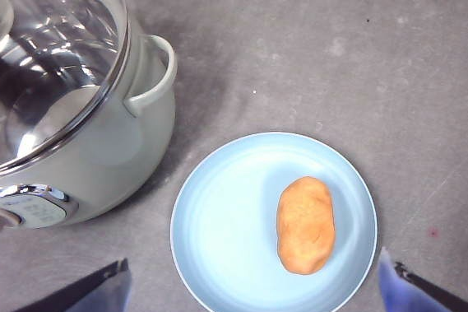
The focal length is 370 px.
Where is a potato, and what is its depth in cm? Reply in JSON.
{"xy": [305, 217], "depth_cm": 32.3}
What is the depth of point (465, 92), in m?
0.413
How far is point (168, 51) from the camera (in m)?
0.327
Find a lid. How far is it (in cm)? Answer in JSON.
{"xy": [57, 51], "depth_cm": 43.5}
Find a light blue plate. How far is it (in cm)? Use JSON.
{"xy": [229, 265], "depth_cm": 37.1}
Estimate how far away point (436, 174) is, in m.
0.384
